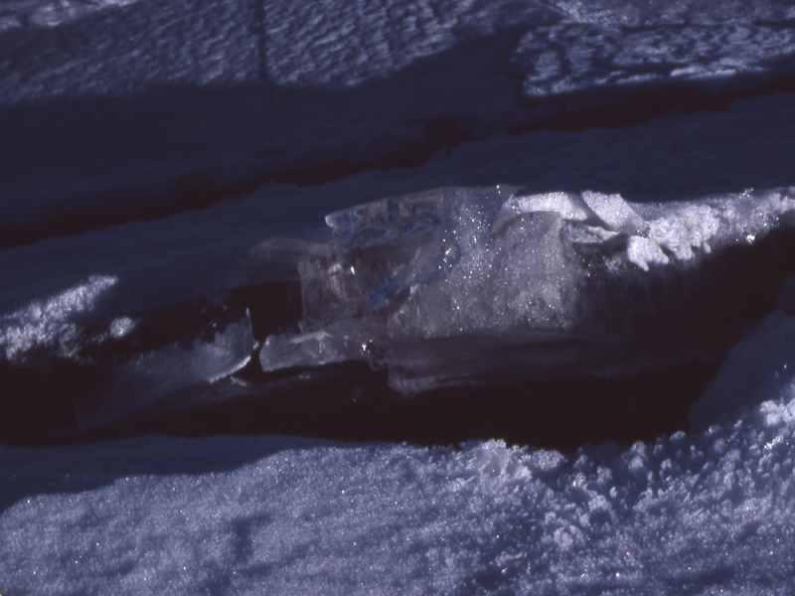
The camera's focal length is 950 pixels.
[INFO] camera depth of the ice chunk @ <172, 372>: 107.0 cm
